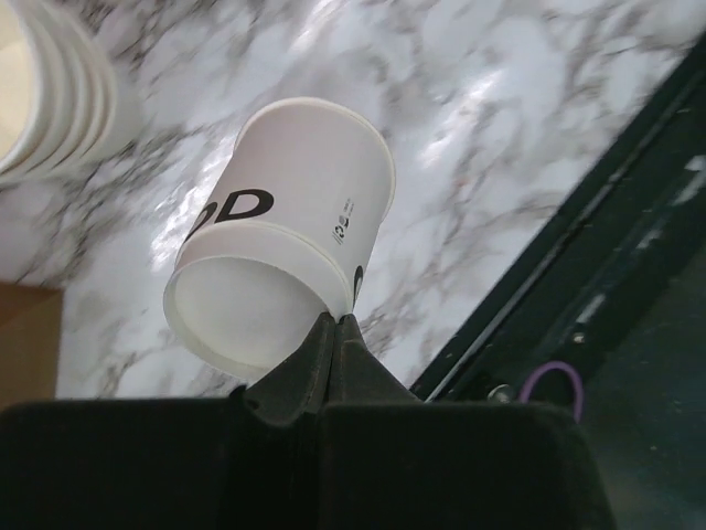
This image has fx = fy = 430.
Q: Estimate depth: point [607, 36]. Measure in inches.
A: 14.6 inches
Q: I need to know which of point [20, 391] and point [33, 105] is farther from the camera.
A: Point [20, 391]
Q: closer to camera: point [282, 326] or point [242, 49]?
A: Point [282, 326]
Q: What's the z-distance of point [152, 307] from the camera? Measure in inches.
A: 14.0 inches
Q: For this image, determine the depth of point [380, 335]. Measure in inches.
A: 15.7 inches
